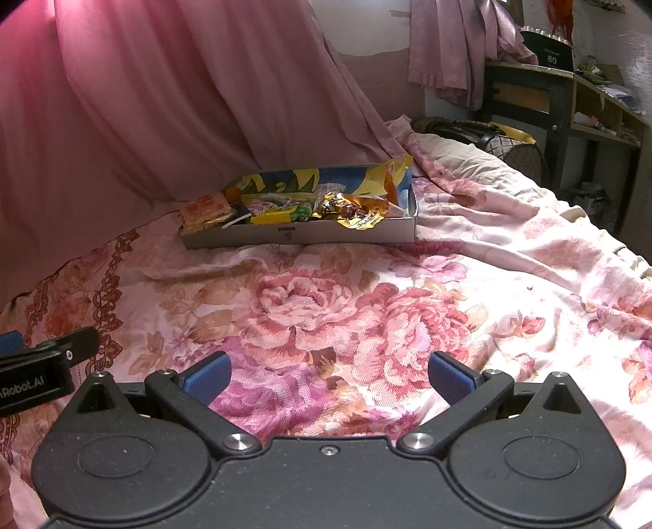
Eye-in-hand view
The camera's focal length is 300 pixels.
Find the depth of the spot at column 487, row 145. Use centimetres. About 56.0 centimetres.
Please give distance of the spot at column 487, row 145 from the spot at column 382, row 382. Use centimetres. The distance is about 57.9 centimetres.
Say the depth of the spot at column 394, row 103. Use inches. I'd say 30.0 inches.
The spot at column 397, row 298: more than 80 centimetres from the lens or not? Nope
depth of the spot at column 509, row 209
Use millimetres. Roughly 406 millimetres.
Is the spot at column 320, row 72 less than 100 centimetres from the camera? Yep
